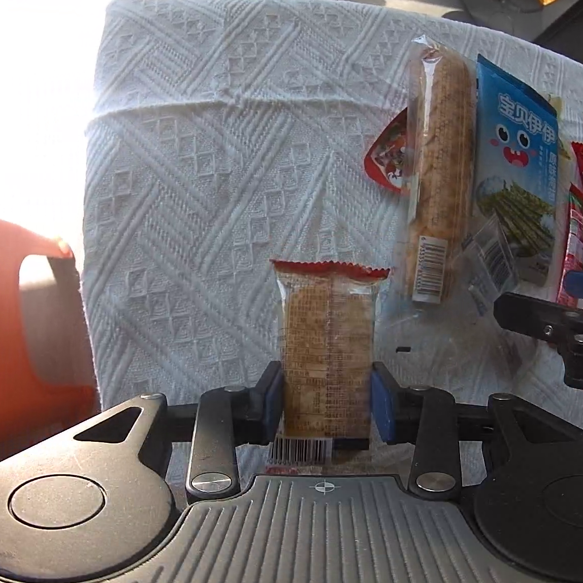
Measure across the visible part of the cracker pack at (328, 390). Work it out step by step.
Physical span: about 7.7 cm
Edge pixels: (327, 462), (330, 261)
Span in pixels = sqrt((330 - 327)^2 + (462 - 261)^2) = 201 px
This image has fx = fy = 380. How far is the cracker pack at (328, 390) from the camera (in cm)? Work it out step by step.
Distance = focal length * physical span / span in pixels = 380 * 7.7 / 201 = 14.6 cm
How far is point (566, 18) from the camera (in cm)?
69.5
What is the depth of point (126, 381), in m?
0.170
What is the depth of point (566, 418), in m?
0.242
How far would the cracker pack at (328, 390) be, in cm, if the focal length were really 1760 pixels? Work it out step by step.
Distance = focal length * physical span / span in pixels = 1760 * 7.7 / 201 = 67.4 cm
